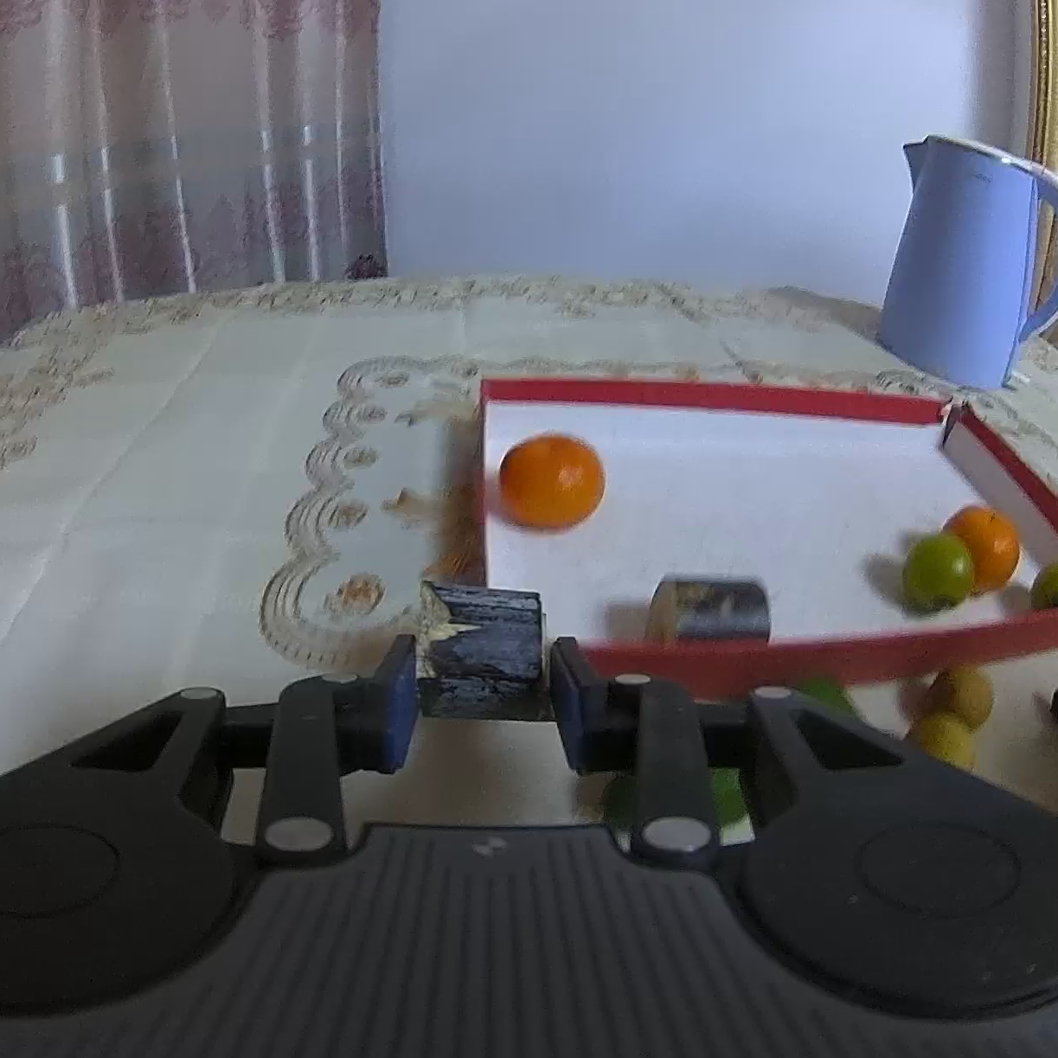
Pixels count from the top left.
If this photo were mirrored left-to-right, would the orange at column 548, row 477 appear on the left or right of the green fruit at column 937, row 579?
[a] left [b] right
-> b
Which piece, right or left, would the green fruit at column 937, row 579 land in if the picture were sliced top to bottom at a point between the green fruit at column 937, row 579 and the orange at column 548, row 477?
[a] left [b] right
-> b
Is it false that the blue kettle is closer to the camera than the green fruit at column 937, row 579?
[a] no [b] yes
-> b
